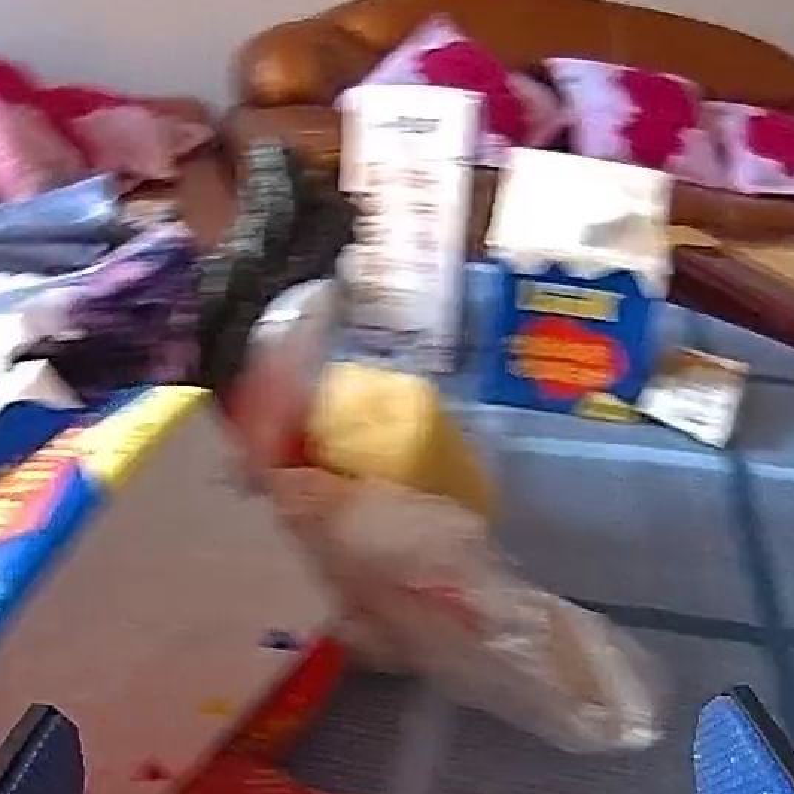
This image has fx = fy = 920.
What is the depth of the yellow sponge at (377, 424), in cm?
25.9
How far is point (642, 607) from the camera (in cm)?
28.2
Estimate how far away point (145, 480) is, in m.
0.153
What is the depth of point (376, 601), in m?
0.223
